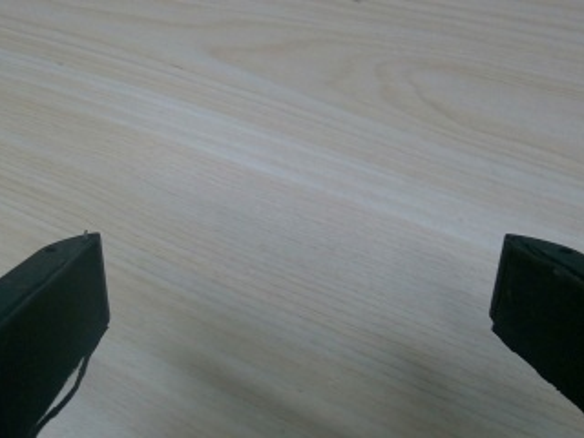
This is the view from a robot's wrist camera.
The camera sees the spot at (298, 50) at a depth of 18.0cm.
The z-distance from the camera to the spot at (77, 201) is 14.2cm.
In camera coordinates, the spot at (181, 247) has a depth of 13.4cm.
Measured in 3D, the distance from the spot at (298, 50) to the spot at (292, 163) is 6.3cm.
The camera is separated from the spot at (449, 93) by 16.7cm.
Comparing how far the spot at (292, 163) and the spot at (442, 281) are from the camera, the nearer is the spot at (442, 281).
